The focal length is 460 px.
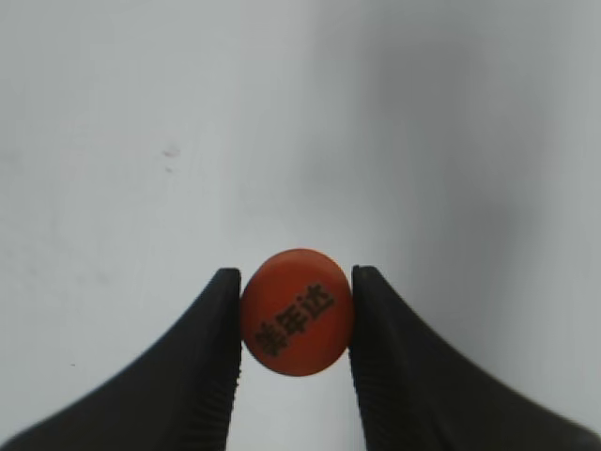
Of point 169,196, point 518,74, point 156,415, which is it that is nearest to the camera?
point 156,415

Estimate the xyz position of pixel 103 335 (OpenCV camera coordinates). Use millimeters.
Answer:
(-104, 67, 244)

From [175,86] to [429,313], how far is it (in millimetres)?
169

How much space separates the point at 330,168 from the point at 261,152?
35 mm

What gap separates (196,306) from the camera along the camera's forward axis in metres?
0.10

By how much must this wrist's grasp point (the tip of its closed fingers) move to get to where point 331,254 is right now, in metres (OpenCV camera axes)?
(0.015, -0.003, 0.108)

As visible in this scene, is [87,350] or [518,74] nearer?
[518,74]

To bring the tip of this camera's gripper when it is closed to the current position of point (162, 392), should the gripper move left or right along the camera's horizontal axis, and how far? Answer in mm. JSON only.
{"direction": "left", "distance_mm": 20}

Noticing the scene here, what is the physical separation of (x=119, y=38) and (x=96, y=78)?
2.4 cm

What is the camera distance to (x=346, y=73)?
0.22 m

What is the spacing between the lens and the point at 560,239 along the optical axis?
21.6 cm

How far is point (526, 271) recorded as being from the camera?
0.22m

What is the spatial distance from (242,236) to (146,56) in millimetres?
103

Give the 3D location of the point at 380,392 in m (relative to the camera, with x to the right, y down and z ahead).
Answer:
(0.015, 0.034, 0.087)

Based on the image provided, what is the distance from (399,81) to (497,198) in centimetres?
7.2

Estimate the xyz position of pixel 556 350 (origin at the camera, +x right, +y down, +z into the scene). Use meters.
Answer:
(0.119, 0.067, 0.219)

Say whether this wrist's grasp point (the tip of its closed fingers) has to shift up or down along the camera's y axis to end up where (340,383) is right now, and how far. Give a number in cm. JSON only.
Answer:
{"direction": "down", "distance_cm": 6.2}

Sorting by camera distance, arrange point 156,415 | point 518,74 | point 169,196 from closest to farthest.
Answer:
1. point 156,415
2. point 518,74
3. point 169,196

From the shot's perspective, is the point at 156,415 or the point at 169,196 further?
the point at 169,196

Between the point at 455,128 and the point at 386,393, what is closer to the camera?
the point at 386,393

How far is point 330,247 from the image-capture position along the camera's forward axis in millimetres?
229

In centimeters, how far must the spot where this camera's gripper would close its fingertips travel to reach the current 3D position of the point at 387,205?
11.5

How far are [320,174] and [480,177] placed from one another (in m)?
0.08

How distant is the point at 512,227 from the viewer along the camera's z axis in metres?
0.22

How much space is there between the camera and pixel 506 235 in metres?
0.22

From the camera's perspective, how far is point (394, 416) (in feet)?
0.25

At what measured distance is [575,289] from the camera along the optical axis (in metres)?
0.22
